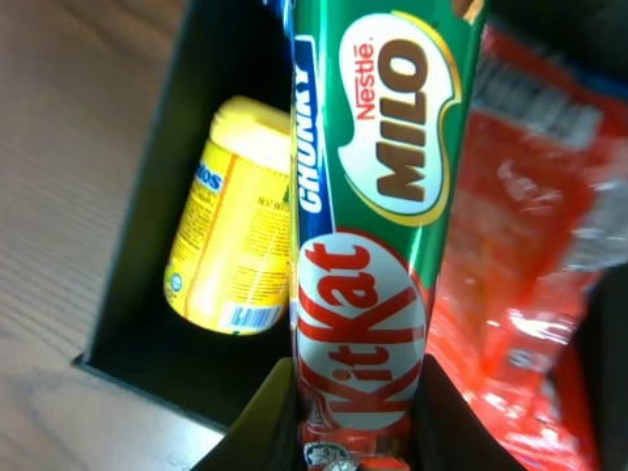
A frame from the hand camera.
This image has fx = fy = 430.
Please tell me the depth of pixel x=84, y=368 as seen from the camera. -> 165 mm
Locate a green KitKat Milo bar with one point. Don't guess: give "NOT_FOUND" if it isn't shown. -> x=373, y=196
